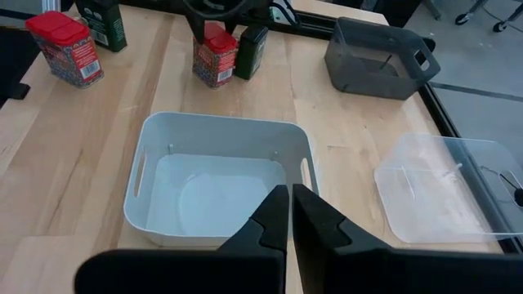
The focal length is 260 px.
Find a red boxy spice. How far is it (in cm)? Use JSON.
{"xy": [215, 53], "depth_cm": 39.5}
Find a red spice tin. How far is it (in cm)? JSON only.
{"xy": [62, 36], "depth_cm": 33.5}
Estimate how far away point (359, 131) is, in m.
0.471
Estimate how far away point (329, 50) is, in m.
0.543
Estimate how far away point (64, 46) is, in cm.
33.5
